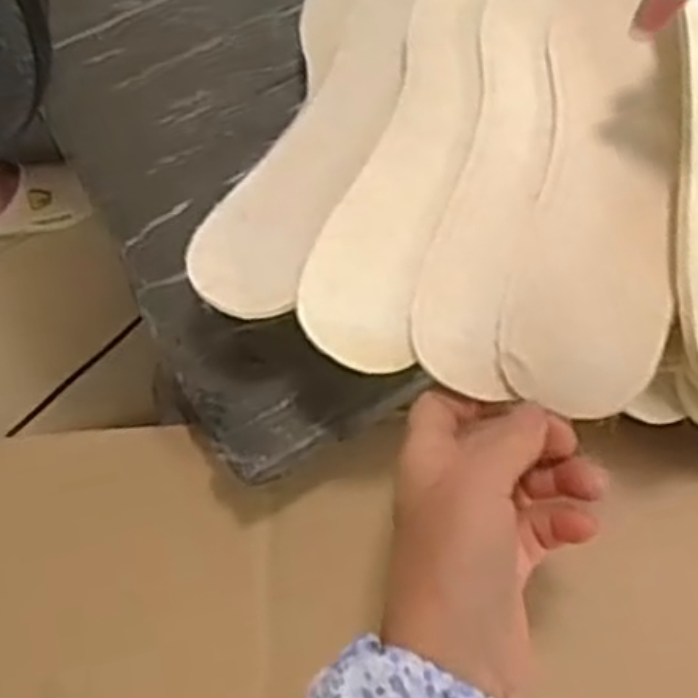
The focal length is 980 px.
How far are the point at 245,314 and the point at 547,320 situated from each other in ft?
0.42

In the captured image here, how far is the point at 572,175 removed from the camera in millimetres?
414

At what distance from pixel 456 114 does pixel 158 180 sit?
6.88 inches

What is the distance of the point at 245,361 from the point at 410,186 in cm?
12.0

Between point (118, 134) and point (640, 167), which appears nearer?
point (640, 167)

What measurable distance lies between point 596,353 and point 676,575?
0.17 metres

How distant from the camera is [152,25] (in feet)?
1.90

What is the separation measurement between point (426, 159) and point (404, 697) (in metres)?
0.22

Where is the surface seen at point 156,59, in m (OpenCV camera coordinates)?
(-0.110, -0.168, 0.565)

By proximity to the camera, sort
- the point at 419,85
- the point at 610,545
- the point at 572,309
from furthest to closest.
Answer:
the point at 610,545
the point at 419,85
the point at 572,309

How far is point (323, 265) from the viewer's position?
0.41 meters

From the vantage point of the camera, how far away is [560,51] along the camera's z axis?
0.45 meters

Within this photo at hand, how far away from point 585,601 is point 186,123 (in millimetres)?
329

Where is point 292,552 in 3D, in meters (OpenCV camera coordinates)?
(-0.025, 0.094, 0.478)

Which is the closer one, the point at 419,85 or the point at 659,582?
the point at 419,85

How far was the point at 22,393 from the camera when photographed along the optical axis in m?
1.47

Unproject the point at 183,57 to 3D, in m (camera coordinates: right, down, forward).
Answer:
(-0.096, -0.170, 0.569)

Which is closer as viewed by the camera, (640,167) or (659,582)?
(640,167)

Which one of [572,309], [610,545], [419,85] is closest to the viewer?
[572,309]

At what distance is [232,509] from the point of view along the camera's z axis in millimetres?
488

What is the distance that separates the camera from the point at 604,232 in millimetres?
399

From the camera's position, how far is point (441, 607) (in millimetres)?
316

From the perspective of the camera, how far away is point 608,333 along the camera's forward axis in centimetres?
38.4
